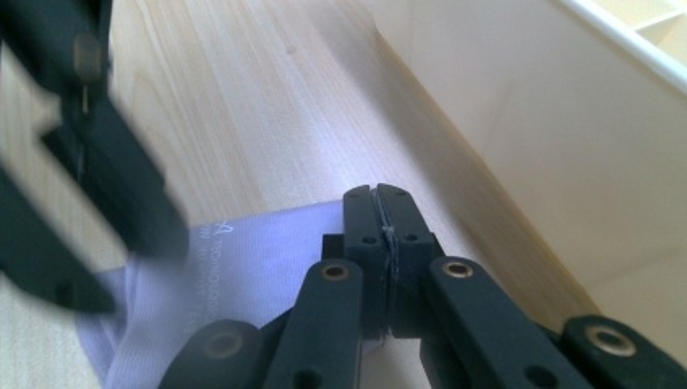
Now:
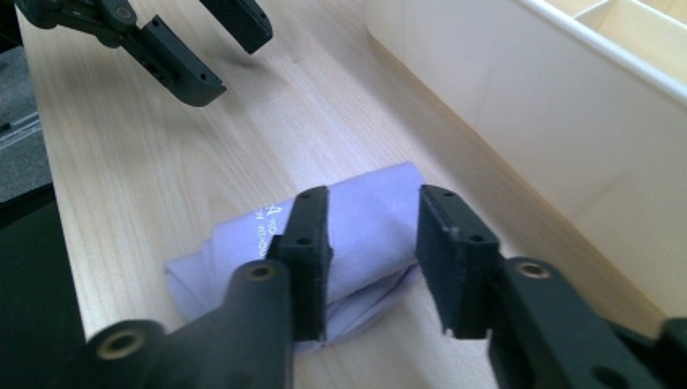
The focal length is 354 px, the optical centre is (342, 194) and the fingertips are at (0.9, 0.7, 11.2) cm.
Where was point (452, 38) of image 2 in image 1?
[466, 43]
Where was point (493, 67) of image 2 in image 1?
[511, 84]
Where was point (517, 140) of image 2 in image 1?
[530, 177]
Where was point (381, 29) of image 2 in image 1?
[388, 25]
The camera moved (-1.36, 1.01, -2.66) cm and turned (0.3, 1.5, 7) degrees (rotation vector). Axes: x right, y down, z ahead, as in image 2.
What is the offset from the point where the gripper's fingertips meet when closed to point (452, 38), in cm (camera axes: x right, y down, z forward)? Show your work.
In image 1: (466, 43)
Lens distortion: small
Without the rotation = (466, 43) rotated by (-0.3, -1.5, -7) degrees = (437, 33)
Disparity in x = 437 - 452 = -15 px
Pixels from centre = 437 - 342 = 95 px
Depth = (focal length * move right - pixels from centre * move ahead) / disparity = (354 * (-1.36) - 95 * (-2.66)) / (-15) = (-481.44 - (-252.7)) / (-15) = -228.74 / (-15) = 15.2 cm
Right of the camera = (x - centre x) * depth / focal length = (452 - 342) * 15.2 / 354 = 4.7 cm
Down from the camera = (y - centre y) * depth / focal length = (38 - 194) * 15.2 / 354 = -6.7 cm
Offset = (right, down, depth) - fingertips = (4.7, -6.7, 15.2) - (0.9, 0.7, 11.2) = (3.8, -7.4, 4.0) cm
If I closed now, would that point be between the fingertips? no
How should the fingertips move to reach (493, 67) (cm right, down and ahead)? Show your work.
In image 1: (511, 84)
Lens distortion: small
Without the rotation = (511, 84) rotated by (-0.3, -1.5, -7) degrees = (485, 68)
Disparity in x = 485 - 493 = -8 px, too small to triangulate
Estimated depth: about 13.2 cm
Right of the camera = (x - centre x) * depth / focal length = (493 - 342) * 13.2 / 354 = 5.6 cm
Down from the camera = (y - centre y) * depth / focal length = (67 - 194) * 13.2 / 354 = -4.7 cm
Offset = (right, down, depth) - fingertips = (5.6, -4.7, 13.2) - (0.9, 0.7, 11.2) = (4.7, -5.4, 2.0) cm
If I closed now, would that point be between the fingertips? no
